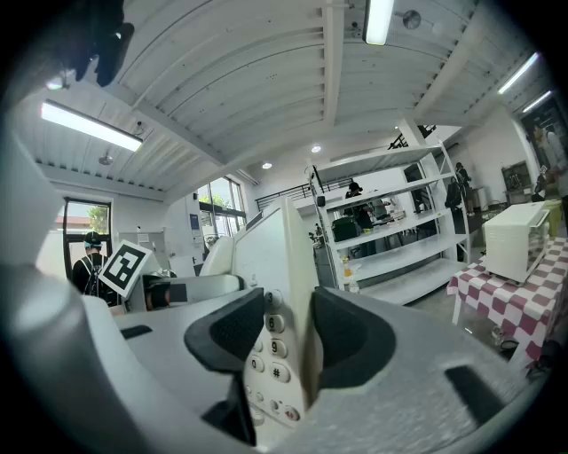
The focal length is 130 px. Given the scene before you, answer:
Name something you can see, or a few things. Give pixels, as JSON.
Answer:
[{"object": "keypad", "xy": [265, 369]}]

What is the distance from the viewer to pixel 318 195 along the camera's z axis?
1337mm

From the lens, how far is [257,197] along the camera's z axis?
26.827ft

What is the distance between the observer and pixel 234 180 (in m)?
7.071

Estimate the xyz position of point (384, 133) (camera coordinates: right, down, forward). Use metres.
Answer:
(5.097, -4.606, 5.135)

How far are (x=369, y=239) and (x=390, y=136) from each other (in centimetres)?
752.0

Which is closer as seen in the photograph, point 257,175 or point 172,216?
point 172,216

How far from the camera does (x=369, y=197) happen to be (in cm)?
122.9

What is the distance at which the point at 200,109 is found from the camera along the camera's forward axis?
3.802 feet

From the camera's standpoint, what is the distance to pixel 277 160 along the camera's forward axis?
7149 millimetres

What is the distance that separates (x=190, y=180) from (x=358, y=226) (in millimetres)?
3144

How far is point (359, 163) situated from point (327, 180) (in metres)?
0.531

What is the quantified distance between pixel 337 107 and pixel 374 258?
2.277 m

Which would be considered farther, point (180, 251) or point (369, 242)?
point (180, 251)

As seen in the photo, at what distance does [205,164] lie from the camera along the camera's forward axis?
2.292 m

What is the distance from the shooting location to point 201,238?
3.700 meters

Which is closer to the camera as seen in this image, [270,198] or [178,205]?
[178,205]

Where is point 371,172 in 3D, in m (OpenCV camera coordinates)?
(1.345, -0.794, 1.804)
